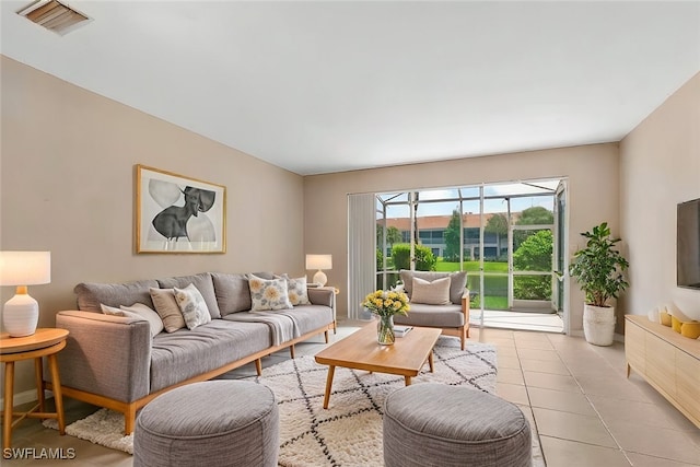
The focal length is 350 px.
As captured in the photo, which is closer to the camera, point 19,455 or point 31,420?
point 19,455

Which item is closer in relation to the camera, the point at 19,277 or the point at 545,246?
the point at 19,277

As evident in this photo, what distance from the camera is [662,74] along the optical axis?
279cm

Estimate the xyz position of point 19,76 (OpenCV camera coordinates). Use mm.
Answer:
(-2416, -1150, 2566)

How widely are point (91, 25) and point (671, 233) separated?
15.7 ft

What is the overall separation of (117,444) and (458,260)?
5.57 metres

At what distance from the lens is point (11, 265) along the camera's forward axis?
2.14 metres

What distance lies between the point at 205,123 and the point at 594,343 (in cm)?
518

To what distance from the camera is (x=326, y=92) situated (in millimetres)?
3059

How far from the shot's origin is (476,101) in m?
3.22

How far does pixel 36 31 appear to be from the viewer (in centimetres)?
224

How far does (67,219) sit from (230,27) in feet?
6.69

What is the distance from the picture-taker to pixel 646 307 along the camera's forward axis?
12.2 ft

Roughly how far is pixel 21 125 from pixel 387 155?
3.91 meters

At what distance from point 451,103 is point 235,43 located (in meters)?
1.95

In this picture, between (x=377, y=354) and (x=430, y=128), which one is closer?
(x=377, y=354)

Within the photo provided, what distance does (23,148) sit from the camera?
101 inches

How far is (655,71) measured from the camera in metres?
2.73

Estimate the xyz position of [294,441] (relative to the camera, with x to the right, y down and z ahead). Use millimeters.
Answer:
(-333, 1253, 2119)

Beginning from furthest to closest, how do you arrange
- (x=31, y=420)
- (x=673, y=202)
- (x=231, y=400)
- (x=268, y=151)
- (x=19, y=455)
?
1. (x=268, y=151)
2. (x=673, y=202)
3. (x=31, y=420)
4. (x=19, y=455)
5. (x=231, y=400)

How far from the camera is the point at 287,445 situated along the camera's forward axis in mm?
2068

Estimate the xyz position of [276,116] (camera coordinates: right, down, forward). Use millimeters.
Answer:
(-757, -1200, 3604)

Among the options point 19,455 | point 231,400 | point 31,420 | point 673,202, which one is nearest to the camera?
point 231,400
